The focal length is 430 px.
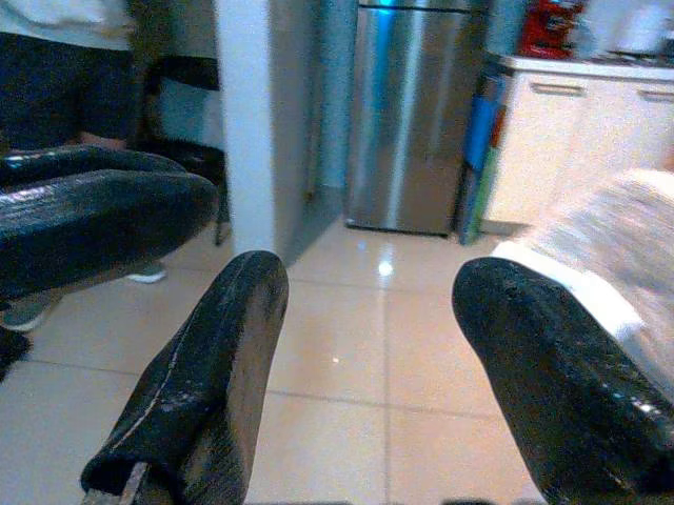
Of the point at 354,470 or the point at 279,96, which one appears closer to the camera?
the point at 354,470

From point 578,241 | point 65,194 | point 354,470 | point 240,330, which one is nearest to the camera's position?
point 240,330

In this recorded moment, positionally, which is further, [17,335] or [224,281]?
[17,335]

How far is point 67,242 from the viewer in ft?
0.328

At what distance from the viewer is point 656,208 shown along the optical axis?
0.842 ft

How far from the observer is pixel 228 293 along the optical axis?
79mm

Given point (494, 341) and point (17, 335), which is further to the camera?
point (17, 335)

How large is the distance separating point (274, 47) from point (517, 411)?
3.785ft

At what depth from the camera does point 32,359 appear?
3.366ft

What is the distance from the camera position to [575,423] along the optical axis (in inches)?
2.46

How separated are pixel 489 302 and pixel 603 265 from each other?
26.1cm

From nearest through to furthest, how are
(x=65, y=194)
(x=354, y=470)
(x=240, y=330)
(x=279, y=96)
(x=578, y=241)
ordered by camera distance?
(x=240, y=330) < (x=65, y=194) < (x=578, y=241) < (x=354, y=470) < (x=279, y=96)

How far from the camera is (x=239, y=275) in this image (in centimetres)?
8.8

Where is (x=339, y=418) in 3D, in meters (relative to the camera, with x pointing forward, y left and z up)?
(0.921, -0.006, -0.367)

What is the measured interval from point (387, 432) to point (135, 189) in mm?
895

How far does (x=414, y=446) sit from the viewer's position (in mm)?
873

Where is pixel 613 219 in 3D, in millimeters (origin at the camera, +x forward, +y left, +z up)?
(290, -189, 20)

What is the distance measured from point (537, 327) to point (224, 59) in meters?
1.158

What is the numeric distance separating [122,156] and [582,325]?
0.143m

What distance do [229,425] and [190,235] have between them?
0.253 ft

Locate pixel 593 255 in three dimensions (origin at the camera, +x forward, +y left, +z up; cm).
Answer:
(30.4, -18.3, -0.5)

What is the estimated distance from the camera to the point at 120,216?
0.107m

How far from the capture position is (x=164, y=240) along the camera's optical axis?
0.391 ft
